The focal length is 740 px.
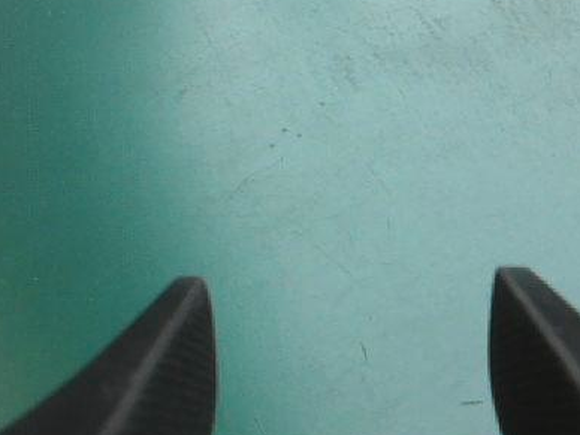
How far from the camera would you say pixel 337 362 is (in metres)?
0.337

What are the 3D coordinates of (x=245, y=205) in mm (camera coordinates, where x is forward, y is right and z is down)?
(401, -24, -7)

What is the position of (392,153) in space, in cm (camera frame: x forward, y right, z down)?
(40.6, 5.7, -3.5)

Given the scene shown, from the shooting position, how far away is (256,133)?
1.425ft

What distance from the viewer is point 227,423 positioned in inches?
12.97

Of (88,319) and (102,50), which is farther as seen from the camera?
(102,50)

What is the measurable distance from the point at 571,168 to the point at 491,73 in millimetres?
85

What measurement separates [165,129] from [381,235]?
0.156 meters

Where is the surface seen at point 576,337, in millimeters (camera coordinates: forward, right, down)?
(92, 36, 15)

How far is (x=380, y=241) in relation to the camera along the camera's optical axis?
14.63 inches

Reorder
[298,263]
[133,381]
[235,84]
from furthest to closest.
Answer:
[235,84] > [298,263] > [133,381]

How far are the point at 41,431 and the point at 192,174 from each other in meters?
0.346

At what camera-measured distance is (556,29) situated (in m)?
0.448

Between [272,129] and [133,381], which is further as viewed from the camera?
[272,129]

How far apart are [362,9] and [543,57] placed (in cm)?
12.8

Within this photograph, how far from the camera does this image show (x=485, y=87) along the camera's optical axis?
1.399 feet

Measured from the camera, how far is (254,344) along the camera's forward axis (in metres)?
0.350

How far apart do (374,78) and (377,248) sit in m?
0.127

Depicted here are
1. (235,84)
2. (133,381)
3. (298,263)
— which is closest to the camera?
(133,381)

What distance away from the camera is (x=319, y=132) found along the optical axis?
0.425 meters

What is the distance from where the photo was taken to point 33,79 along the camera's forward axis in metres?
0.499

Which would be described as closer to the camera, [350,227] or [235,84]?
[350,227]

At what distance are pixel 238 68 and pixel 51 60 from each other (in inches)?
5.24
